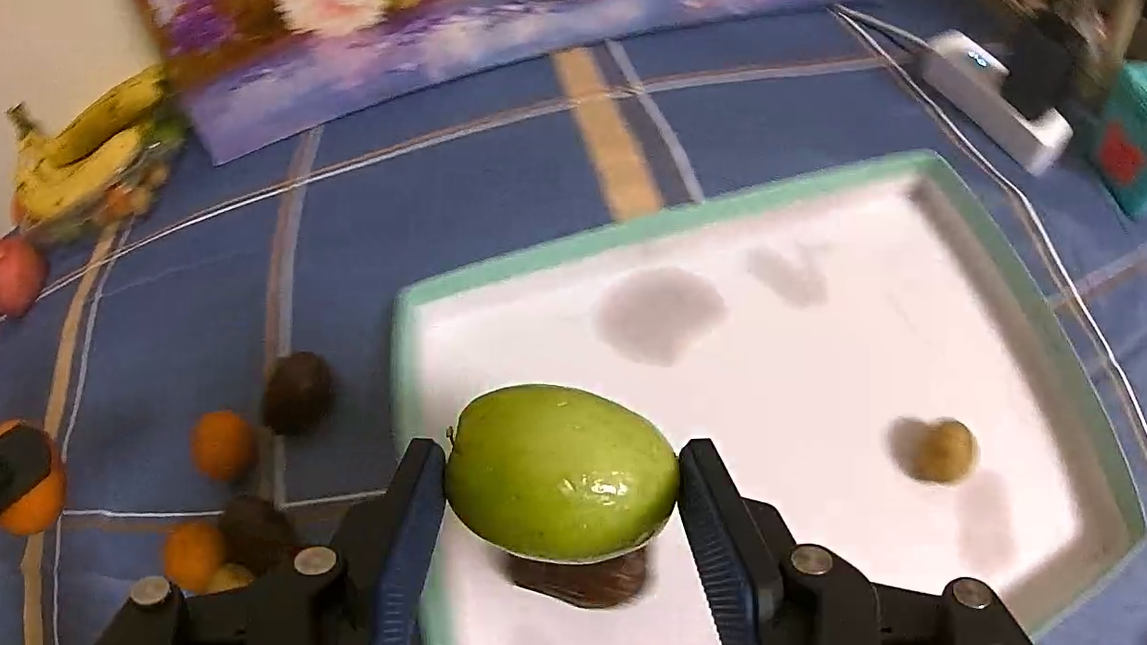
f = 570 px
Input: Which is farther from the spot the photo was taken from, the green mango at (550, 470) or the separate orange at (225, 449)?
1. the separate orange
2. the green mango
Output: 1. the separate orange
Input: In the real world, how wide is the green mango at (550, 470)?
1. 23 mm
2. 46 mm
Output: 2. 46 mm
